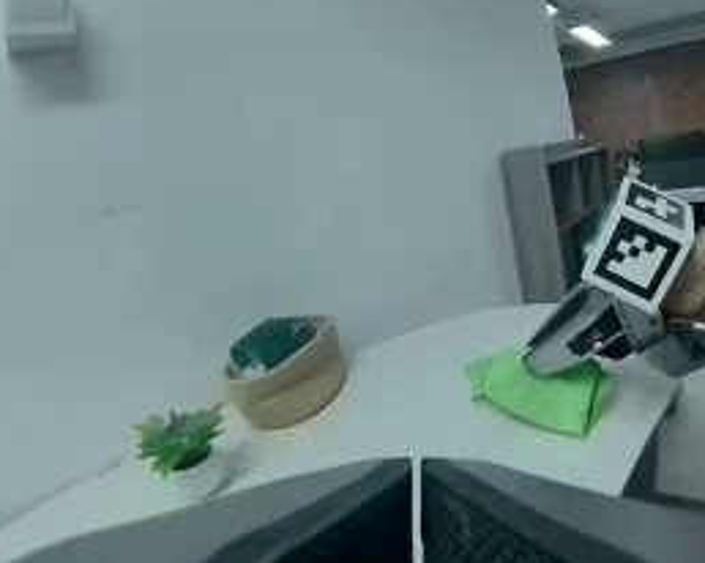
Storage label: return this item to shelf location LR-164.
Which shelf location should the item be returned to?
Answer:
LR-164
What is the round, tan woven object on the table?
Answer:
A basket
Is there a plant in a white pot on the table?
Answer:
Yes, there is.
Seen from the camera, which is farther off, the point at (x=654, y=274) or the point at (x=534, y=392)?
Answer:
point at (x=534, y=392)
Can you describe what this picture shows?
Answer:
A white table against a pale wall holds a small potted plant, a woven basket and a bright green cloth, with a gripper carrying a black-and-white marker cube touching the cloth.
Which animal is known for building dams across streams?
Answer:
Beavers are known for building dams across streams.
